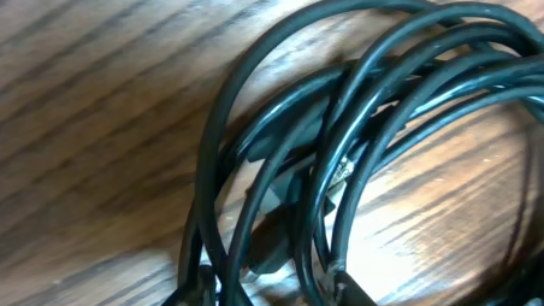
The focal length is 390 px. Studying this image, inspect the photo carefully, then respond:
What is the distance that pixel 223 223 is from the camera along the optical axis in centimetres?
10.6

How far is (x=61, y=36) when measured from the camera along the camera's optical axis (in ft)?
0.283

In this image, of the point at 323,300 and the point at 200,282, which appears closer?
the point at 200,282

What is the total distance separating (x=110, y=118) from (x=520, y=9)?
0.121 m

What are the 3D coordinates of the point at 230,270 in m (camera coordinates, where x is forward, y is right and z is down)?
(0.099, -0.010, 0.030)

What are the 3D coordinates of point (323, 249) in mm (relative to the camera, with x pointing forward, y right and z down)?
(109, 14, 27)

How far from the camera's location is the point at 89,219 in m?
0.098

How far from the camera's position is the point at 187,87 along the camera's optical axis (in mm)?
96

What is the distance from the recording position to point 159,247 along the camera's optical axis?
105mm

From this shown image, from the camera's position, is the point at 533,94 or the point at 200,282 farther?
the point at 533,94

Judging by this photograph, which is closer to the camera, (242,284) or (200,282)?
(200,282)

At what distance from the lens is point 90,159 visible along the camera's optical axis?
0.094 m

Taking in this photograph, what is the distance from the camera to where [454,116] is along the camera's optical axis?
0.349ft

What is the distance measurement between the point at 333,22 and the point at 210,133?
43 millimetres

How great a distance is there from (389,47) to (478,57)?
0.080 ft

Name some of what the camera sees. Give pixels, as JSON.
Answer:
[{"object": "cables", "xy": [435, 34]}]

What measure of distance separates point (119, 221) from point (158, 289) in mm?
23

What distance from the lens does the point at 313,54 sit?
0.102m
